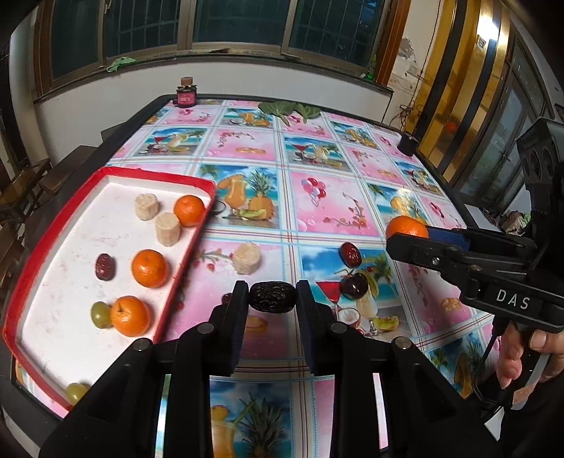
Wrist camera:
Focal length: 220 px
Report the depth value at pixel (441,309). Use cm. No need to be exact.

Roughly 21 cm

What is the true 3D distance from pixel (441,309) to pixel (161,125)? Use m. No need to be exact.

Roughly 0.64 m

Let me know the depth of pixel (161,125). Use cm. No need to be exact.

Roughly 42 cm

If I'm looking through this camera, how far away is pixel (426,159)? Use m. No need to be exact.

Roughly 0.55 m

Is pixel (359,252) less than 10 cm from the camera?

Nope

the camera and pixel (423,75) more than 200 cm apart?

Nope

